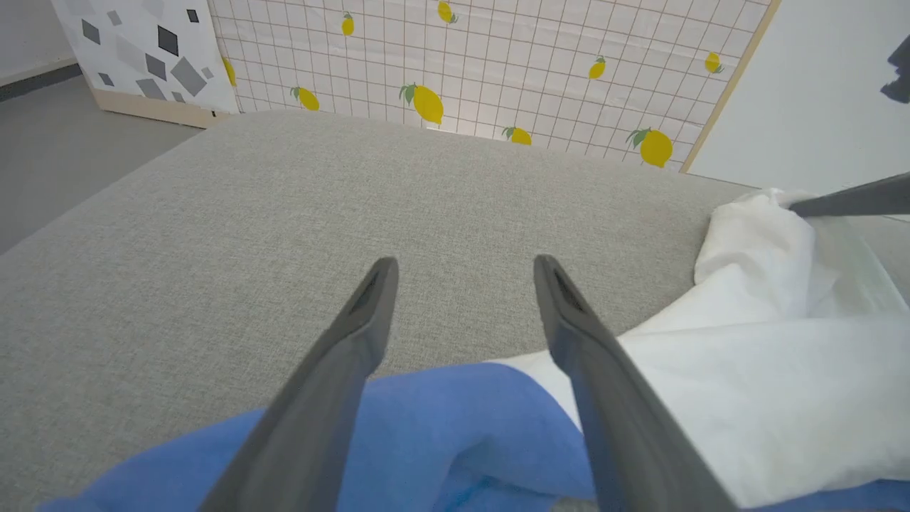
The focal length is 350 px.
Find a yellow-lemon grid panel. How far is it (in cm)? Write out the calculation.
Pixel: (498, 65)
Endpoints: (237, 85), (726, 85)
Size in pixels = 726 − 237 = 489 px
True size ≈ 123.1 cm
Depth = focal length × true size ÷ size in pixels = 350 × 123.1 ÷ 489 = 88.1 cm
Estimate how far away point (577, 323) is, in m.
0.08
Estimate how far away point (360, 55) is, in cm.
85.1
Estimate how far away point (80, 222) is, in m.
0.26
